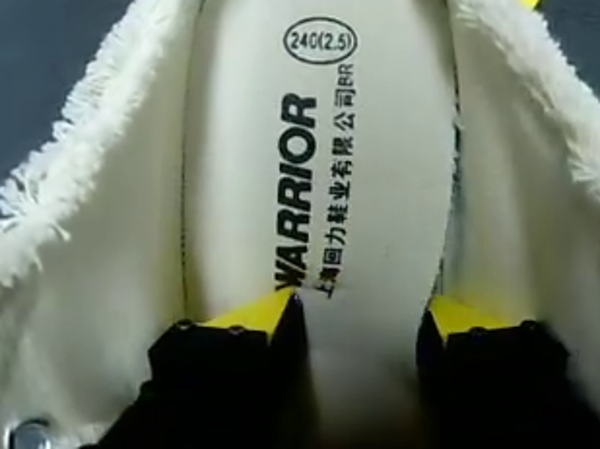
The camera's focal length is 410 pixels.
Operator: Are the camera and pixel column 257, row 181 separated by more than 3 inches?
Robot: yes
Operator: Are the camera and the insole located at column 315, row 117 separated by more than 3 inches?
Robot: yes
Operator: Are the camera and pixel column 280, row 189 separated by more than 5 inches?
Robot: no
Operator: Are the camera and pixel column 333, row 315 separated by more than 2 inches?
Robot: yes
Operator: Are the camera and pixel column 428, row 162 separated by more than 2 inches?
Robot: yes
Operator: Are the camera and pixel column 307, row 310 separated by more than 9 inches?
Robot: no
